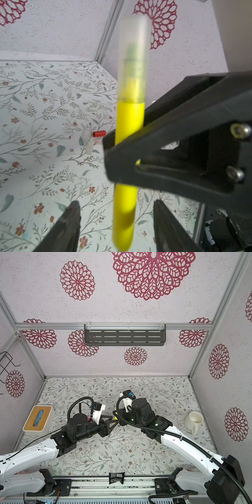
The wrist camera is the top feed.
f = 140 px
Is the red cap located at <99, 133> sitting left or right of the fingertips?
Left.

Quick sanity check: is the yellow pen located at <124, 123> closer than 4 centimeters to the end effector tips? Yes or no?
No.

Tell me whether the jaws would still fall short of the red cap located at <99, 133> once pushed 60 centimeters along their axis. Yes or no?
No.

